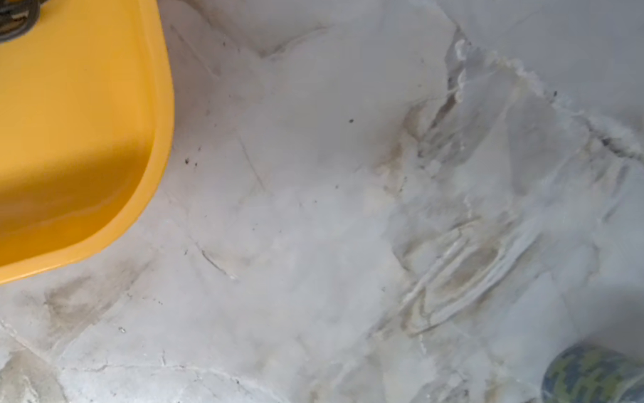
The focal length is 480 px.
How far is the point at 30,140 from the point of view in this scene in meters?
0.196

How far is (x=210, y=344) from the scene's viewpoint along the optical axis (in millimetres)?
221

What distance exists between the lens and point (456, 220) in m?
0.252

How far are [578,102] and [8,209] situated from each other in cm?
26.1

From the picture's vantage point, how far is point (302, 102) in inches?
9.14

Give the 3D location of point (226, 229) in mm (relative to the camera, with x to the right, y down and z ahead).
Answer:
(-44, 12, 223)

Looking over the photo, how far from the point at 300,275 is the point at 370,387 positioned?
2.47 inches

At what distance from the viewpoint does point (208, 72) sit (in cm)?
22.1

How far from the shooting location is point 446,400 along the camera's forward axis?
252mm

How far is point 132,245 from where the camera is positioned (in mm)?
211

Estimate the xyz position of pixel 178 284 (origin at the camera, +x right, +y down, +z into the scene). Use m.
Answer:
(-0.067, 0.036, 0.217)

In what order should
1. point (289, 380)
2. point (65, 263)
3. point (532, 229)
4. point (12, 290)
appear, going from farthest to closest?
point (532, 229)
point (289, 380)
point (12, 290)
point (65, 263)

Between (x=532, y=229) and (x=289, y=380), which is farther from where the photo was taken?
(x=532, y=229)

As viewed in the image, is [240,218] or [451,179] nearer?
[240,218]

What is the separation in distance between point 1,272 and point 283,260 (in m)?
0.127

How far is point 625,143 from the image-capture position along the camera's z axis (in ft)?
0.891

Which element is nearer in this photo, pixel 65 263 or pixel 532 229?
pixel 65 263

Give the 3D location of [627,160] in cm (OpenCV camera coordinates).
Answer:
(12.9, -1.3, 27.2)

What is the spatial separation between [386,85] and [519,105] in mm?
60

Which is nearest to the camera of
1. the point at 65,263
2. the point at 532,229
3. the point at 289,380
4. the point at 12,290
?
the point at 65,263

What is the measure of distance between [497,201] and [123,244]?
173mm

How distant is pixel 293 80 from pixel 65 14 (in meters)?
0.105

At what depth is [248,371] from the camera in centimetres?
22.6
